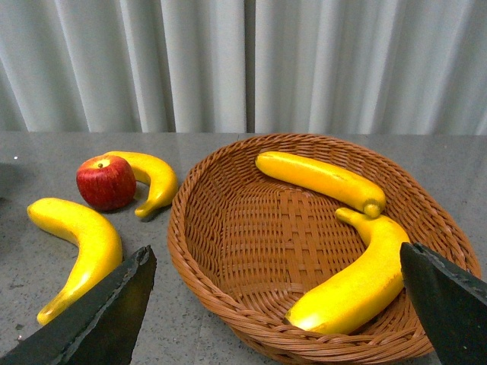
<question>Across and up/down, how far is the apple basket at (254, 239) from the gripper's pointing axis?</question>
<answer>right: 0.003 meters, then down: 0.148 meters</answer>
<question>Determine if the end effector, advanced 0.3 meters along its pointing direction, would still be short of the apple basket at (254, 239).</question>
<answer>nope</answer>
